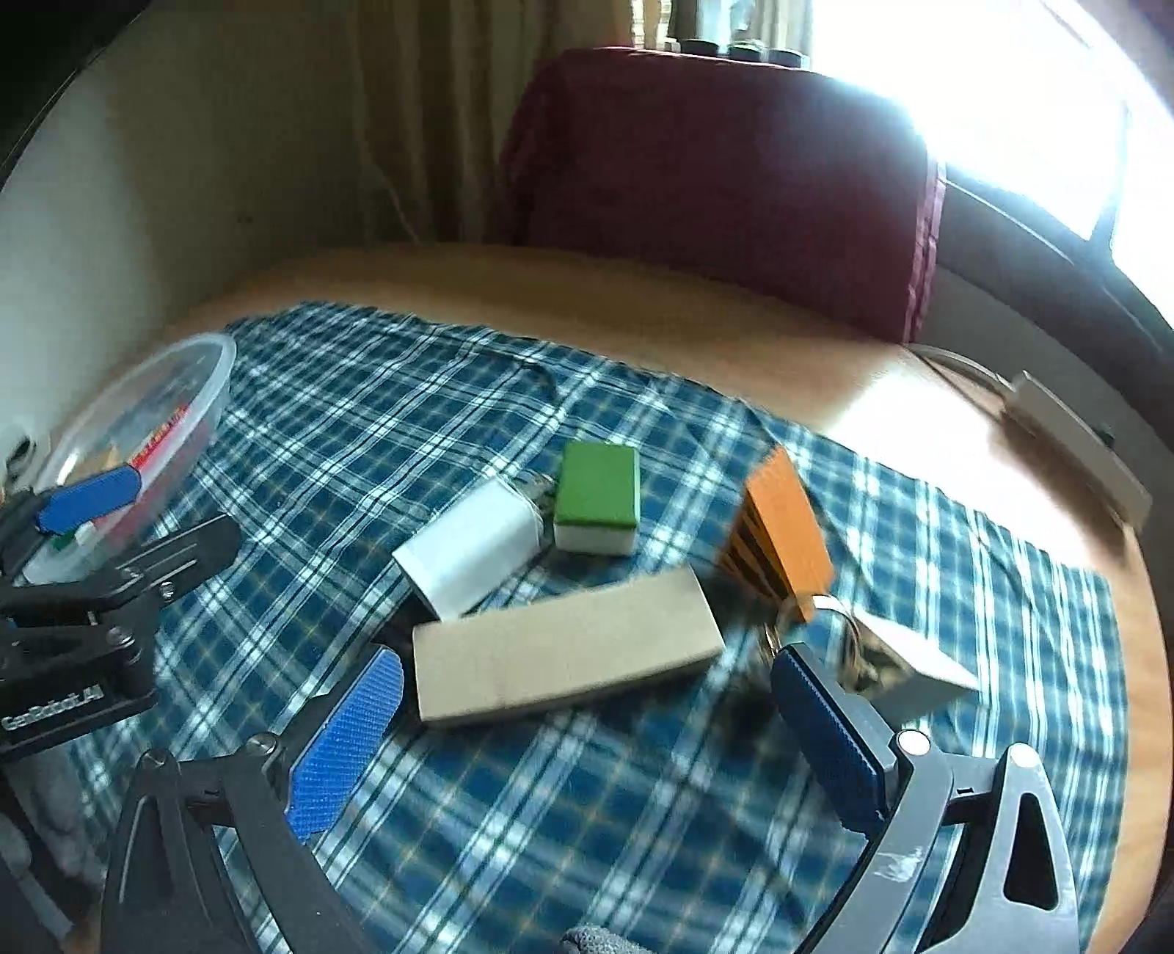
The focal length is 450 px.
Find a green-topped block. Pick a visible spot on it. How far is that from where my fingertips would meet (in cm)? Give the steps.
Where the fingertips would meet: at (593, 638), depth ≈ 12.9 cm
Green-topped block: at (596, 496), depth ≈ 15.7 cm
Ahead = object depth − fingertip depth = 15.7 − 12.9 = 2.8 cm
Right of the fingertips ≈ 0.1 cm
Down from the fingertips ≈ -4.3 cm
Total distance = √(ahead² + right² + down²) = √(2.8² + 0.1² + (-4.3)²) = 5.1 cm
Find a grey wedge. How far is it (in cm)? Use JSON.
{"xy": [910, 661], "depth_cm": 9.6}
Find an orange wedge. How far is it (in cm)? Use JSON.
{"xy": [786, 529], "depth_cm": 14.0}
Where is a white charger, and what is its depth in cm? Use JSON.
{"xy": [470, 547], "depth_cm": 13.0}
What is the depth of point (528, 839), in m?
0.102
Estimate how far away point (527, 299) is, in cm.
29.9
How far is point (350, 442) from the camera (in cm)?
20.0
